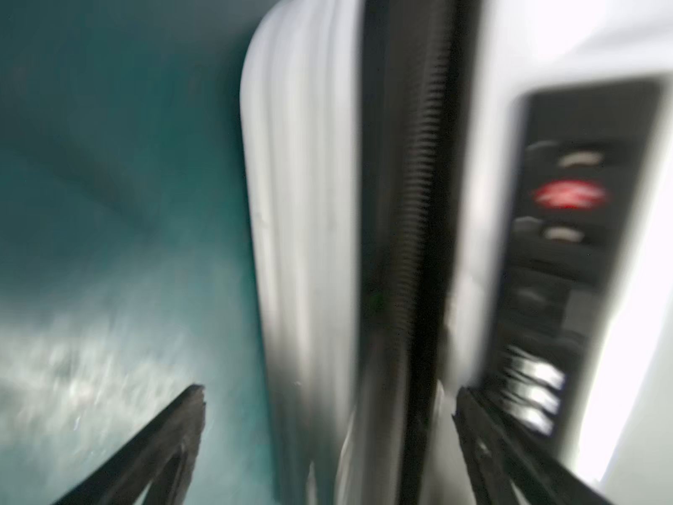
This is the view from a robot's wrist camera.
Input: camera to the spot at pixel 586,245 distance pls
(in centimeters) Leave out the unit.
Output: 7.2
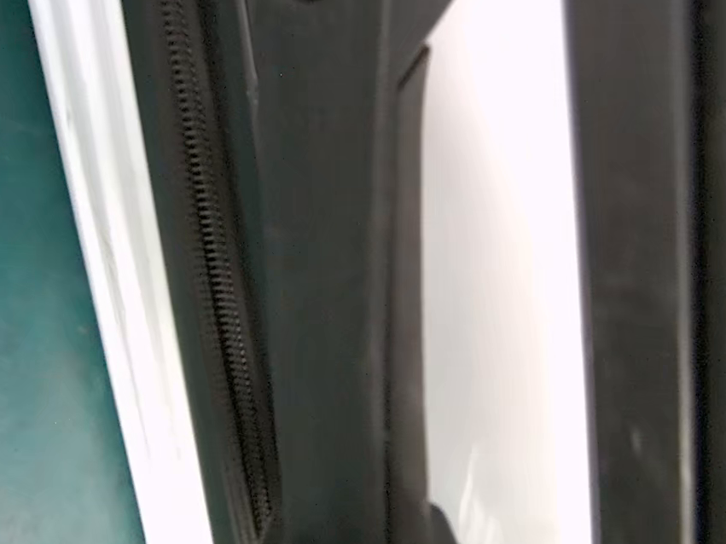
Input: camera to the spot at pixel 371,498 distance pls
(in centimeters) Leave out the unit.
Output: 6.7
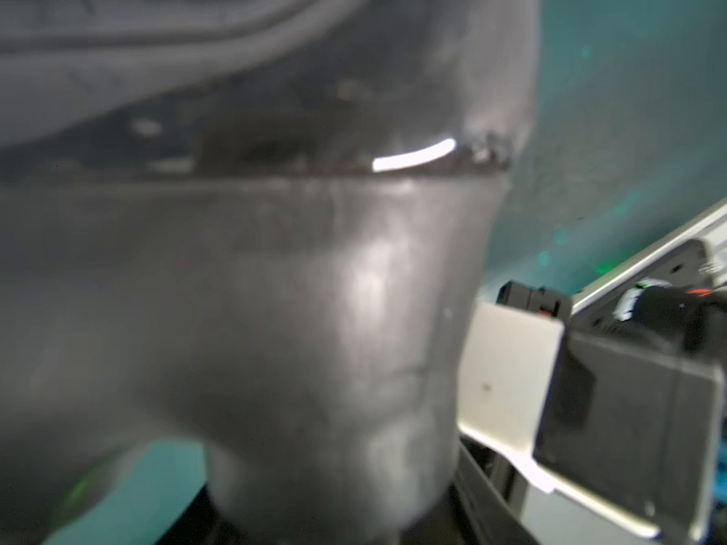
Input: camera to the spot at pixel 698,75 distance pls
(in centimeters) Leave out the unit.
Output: 32.7
